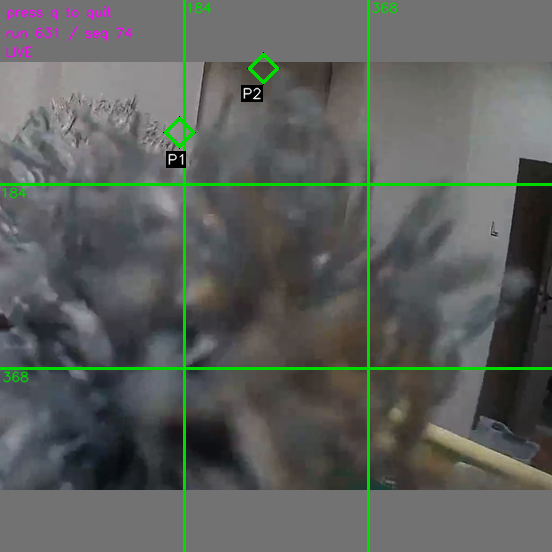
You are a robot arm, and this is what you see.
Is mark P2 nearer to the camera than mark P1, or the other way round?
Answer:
mark P1
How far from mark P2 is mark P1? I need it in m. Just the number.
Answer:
0.64
